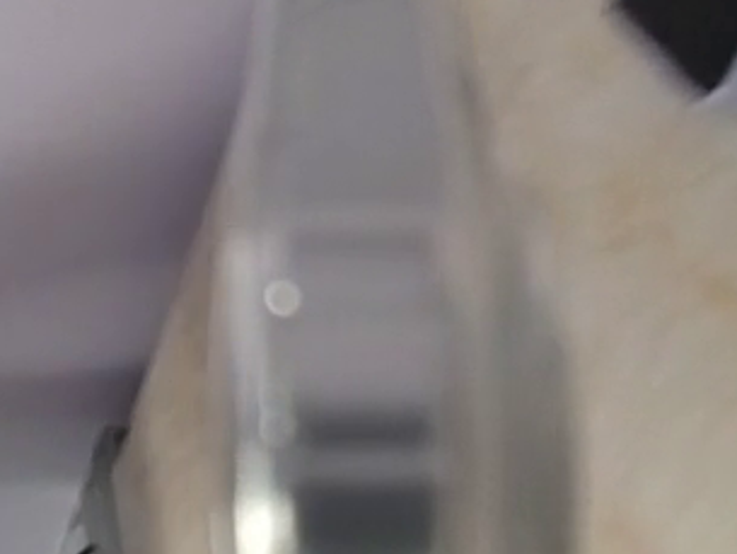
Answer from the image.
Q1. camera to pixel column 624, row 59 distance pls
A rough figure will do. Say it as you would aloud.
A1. Thirty-four centimetres.

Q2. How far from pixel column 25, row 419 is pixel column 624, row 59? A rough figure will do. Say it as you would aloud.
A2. Fifty-five centimetres.

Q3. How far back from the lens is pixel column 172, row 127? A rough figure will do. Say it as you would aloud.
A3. Seventy-one centimetres.

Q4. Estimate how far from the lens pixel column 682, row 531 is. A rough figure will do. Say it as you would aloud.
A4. Twenty-eight centimetres.

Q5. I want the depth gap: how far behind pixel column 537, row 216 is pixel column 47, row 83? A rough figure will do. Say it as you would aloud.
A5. Thirty centimetres.

